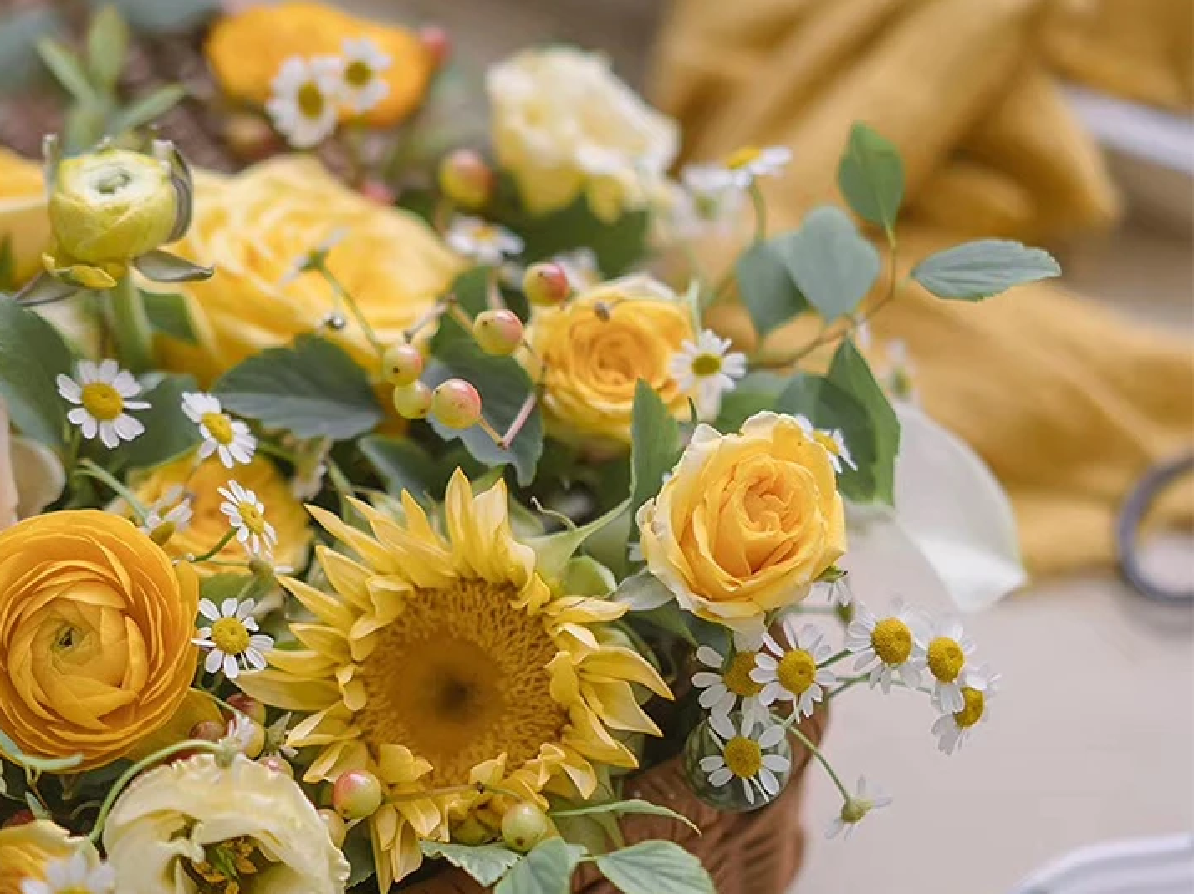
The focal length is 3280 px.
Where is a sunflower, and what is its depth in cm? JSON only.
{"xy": [452, 672], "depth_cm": 74.7}
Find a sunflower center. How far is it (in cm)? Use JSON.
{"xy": [462, 680], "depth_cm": 74.7}
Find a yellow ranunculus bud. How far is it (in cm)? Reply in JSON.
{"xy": [72, 632], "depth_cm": 72.0}
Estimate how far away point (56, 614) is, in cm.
71.7
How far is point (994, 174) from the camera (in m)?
1.034
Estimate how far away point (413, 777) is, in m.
0.732
